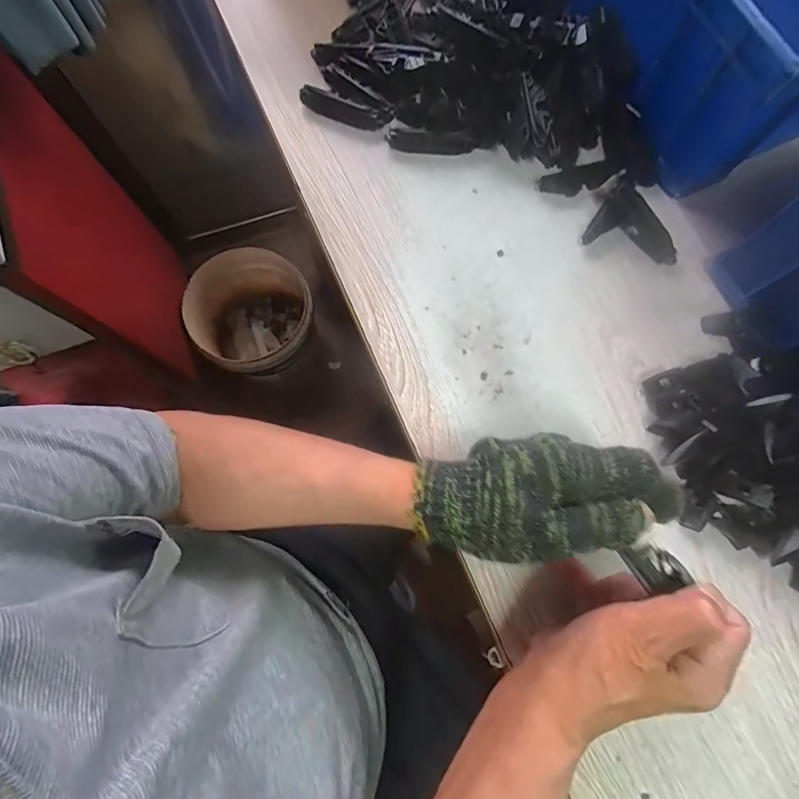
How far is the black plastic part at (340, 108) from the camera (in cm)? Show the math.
Endpoints: (299, 93), (389, 123)
Actual size ≈ 8.7 cm
Apparent size = √((389 − 299)² + (123 − 93)²) = 95 px
Focal length ≈ 440 px
Depth = focal length × actual size ÷ apparent size = 440 × 8.7 ÷ 95 = 40.3 cm
